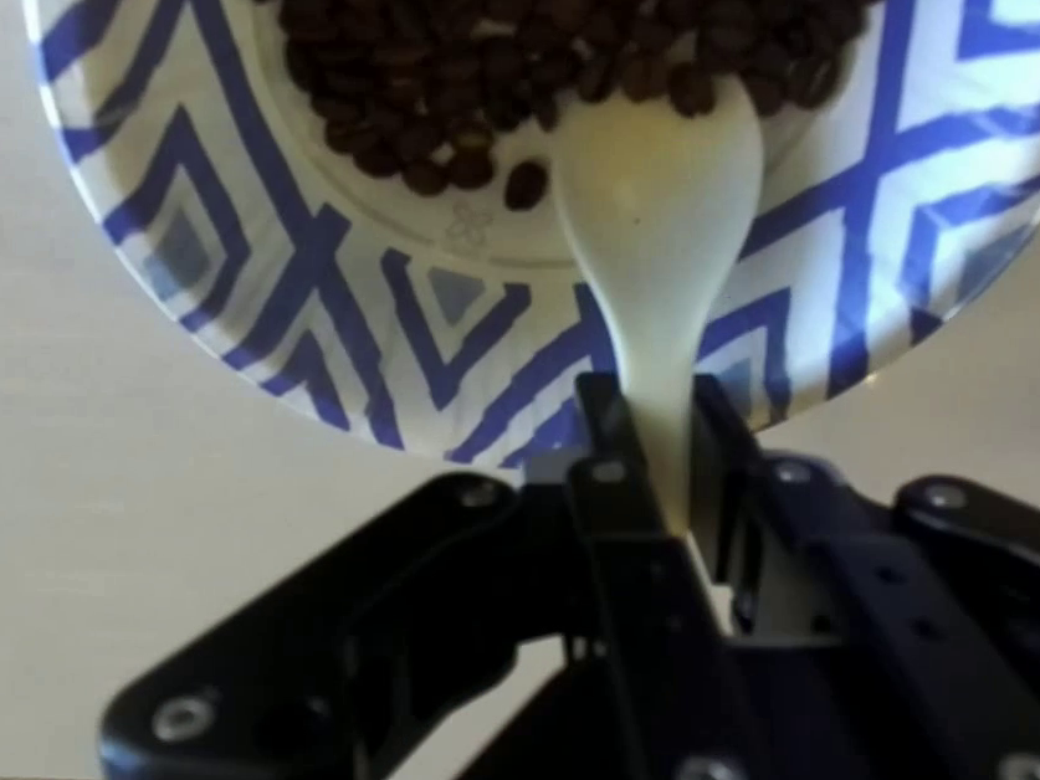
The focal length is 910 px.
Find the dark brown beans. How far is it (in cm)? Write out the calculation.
Position in the image: (447, 50)
Edges: (283, 48), (848, 48)
Span in pixels = 848 − 283 = 565 px
Physical span ≈ 9.6 cm
Distance = focal length × physical span ÷ span in pixels = 910 × 9.6 ÷ 565 = 15.5 cm
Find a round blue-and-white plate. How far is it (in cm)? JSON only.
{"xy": [423, 385], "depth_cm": 17.5}
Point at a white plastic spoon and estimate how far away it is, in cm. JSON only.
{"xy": [657, 199], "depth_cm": 16.1}
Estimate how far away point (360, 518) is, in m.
0.250
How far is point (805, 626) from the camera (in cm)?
10.4
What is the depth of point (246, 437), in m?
0.230
